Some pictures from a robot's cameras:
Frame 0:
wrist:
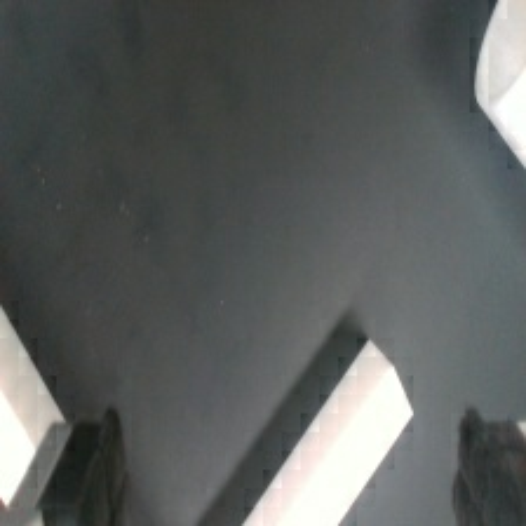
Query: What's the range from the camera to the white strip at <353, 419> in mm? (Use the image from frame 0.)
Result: About 206 mm.
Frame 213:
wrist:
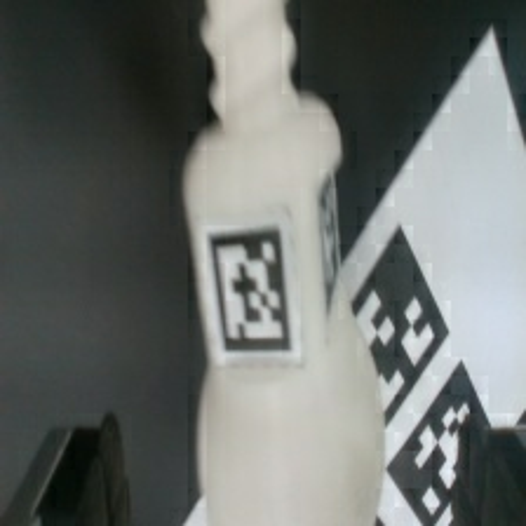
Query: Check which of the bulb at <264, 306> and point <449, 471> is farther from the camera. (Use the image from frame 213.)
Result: Point <449, 471>.
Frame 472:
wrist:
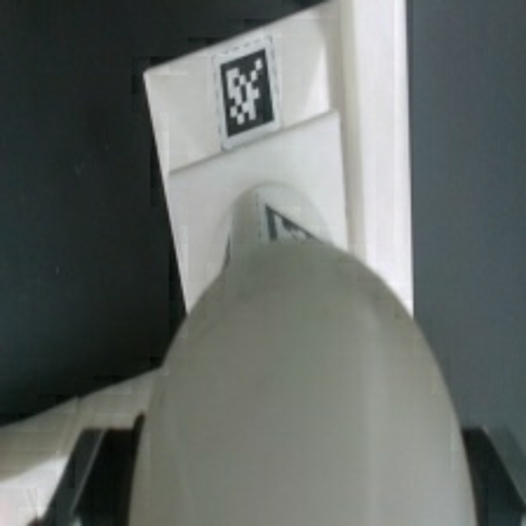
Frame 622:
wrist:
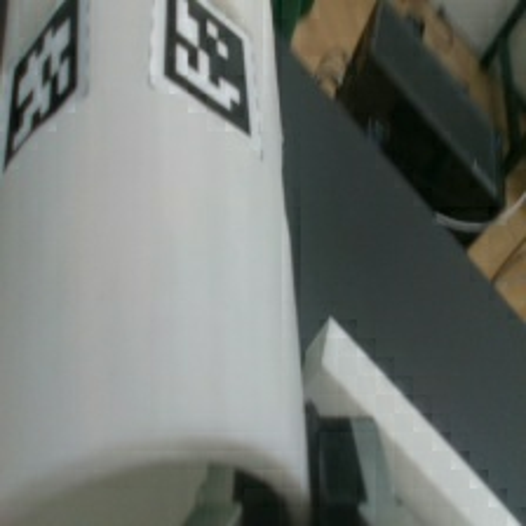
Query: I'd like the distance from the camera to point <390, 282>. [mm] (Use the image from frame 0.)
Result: About 232 mm.
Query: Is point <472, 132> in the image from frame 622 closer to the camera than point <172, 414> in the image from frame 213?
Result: No.
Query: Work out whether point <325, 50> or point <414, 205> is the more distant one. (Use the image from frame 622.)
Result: Point <325, 50>.
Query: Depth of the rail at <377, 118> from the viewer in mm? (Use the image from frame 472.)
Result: About 152 mm.
